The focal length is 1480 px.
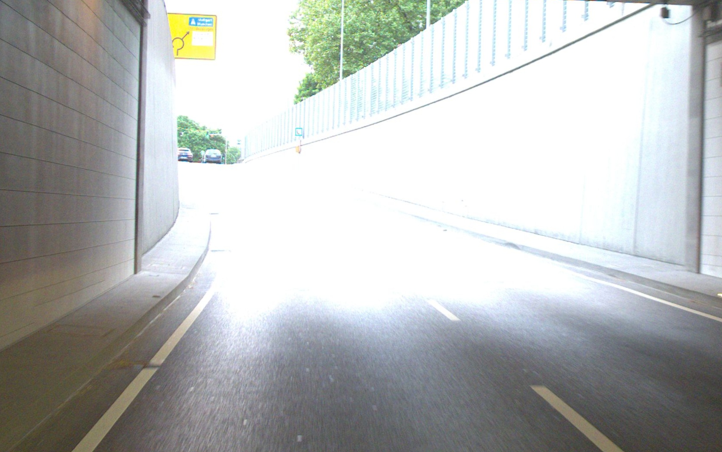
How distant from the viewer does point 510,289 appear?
2275 centimetres

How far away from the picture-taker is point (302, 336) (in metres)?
15.5

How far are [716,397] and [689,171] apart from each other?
46.2 ft

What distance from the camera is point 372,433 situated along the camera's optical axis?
31.2 feet

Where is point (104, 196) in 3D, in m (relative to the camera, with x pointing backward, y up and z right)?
(-17.33, 0.35, -3.00)

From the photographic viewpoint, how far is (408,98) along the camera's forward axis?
67.9 metres

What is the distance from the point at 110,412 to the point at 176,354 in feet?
12.0

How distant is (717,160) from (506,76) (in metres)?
22.7

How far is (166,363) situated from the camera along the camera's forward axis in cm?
1320

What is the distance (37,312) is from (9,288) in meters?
1.20

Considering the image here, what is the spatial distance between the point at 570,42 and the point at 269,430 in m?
28.8

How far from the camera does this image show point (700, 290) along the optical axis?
20491mm

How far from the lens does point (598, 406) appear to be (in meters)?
10.7

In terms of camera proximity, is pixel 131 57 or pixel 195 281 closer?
pixel 131 57

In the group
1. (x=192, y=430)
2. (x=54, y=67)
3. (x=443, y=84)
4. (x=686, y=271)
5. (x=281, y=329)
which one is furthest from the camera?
(x=443, y=84)

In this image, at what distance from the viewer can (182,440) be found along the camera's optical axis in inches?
365

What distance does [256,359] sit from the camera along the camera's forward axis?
44.5 feet

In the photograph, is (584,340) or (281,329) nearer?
(584,340)

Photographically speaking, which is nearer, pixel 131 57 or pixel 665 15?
pixel 131 57

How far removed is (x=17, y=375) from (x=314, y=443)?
292 centimetres

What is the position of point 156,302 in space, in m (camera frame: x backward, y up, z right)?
(-17.91, -0.92, -2.47)

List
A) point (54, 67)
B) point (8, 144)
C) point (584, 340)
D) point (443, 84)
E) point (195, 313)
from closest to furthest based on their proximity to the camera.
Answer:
point (8, 144) < point (54, 67) < point (584, 340) < point (195, 313) < point (443, 84)

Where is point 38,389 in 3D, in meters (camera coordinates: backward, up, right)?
(-10.30, -1.12, -2.24)
